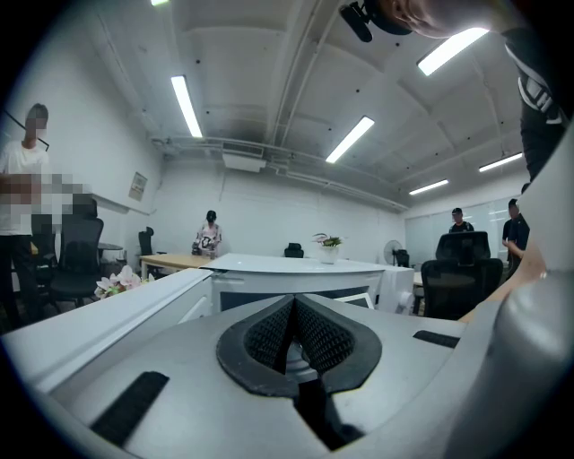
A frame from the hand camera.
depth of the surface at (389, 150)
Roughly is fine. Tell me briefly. Around 297 centimetres.
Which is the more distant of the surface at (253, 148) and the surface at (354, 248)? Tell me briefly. The surface at (354, 248) is further.
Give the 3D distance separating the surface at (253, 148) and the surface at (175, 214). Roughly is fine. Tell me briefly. I get 262 centimetres.
